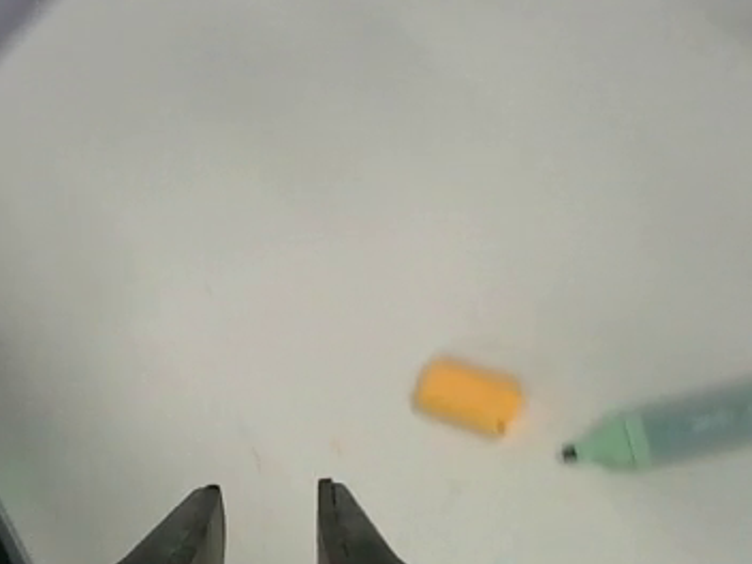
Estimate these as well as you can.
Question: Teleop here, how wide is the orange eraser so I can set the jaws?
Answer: 2.7 centimetres

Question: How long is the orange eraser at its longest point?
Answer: 4.7 centimetres

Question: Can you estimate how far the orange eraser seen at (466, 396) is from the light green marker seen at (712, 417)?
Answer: 9.1 centimetres

